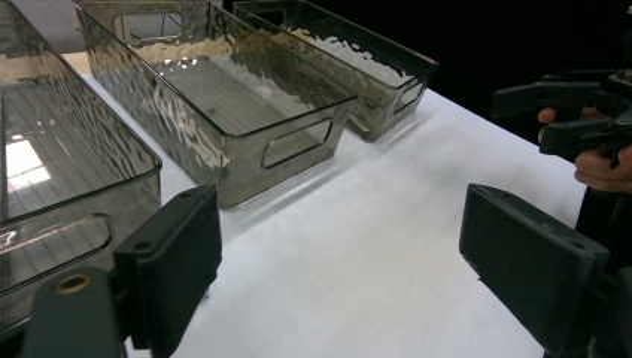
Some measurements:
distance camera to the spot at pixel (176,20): 0.404 m
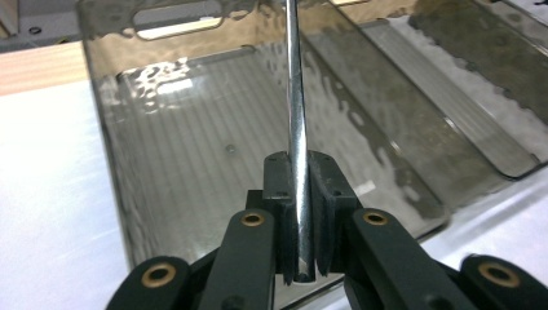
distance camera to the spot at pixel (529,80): 0.261 m
